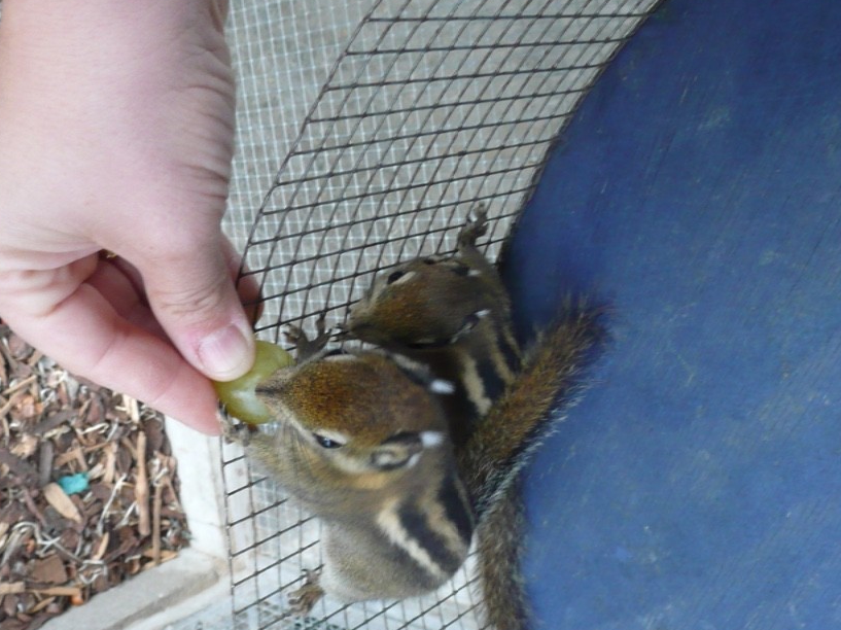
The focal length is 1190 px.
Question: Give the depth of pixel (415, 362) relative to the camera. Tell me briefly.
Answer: 30.0 centimetres, roughly.

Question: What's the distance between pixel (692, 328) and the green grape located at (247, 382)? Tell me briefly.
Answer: It comes to 10.0 centimetres.

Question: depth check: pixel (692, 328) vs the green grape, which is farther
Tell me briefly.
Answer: The green grape, it's more distant.

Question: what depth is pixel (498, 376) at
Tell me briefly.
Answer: It's roughly 29.3 centimetres from the lens.

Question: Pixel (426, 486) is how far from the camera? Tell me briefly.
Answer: 28.3 centimetres.

